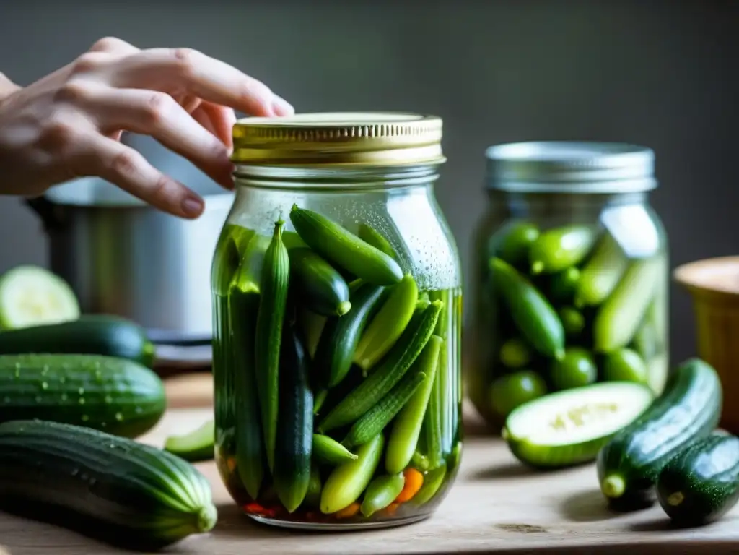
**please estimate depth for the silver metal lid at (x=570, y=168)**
829 millimeters

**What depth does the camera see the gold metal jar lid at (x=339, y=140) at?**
662 millimeters

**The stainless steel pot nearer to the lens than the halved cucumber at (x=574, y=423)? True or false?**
false

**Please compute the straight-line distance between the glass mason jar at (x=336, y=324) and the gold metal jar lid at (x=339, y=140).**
76 millimeters

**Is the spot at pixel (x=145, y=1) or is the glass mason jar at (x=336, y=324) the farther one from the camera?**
the spot at pixel (x=145, y=1)

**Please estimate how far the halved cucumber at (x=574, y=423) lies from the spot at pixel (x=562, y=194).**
124 millimeters

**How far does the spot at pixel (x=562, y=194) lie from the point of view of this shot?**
837 millimeters

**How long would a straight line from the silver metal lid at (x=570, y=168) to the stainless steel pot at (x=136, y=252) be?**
269 millimeters

